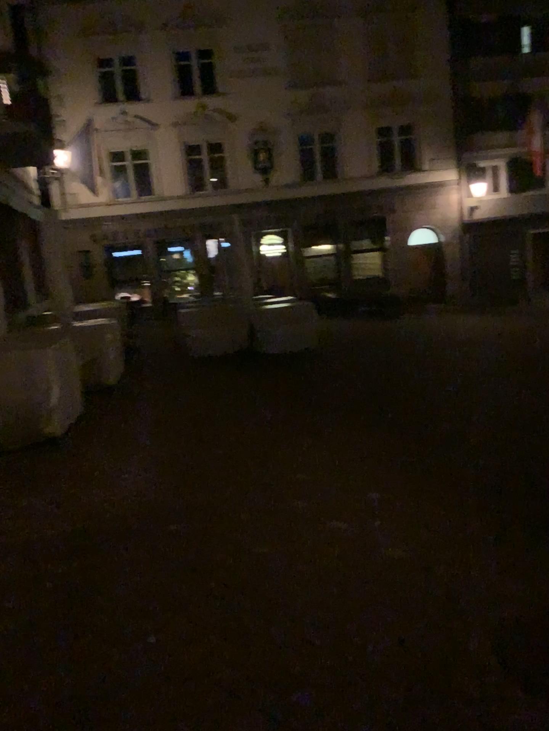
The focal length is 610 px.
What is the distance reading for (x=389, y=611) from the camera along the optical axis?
2.77 metres

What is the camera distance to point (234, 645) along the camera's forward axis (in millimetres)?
2549

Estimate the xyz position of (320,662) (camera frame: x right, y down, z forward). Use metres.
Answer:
(0.19, 1.22, 2.43)

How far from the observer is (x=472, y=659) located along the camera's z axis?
7.93 feet

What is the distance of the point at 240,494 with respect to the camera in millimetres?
4234

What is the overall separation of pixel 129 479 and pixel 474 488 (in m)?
2.49

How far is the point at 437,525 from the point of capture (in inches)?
144

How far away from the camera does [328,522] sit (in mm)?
3740

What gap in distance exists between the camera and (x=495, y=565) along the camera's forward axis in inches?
125

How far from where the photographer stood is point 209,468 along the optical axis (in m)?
4.77

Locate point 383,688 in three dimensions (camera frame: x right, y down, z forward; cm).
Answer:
(41, 124, 227)

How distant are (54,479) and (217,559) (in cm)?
184

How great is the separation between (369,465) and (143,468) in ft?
5.81

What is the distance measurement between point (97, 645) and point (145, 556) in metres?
0.77

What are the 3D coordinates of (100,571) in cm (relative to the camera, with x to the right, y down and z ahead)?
(-91, 112, 319)

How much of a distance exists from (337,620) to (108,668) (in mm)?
988

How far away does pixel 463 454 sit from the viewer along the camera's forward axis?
4.86 metres
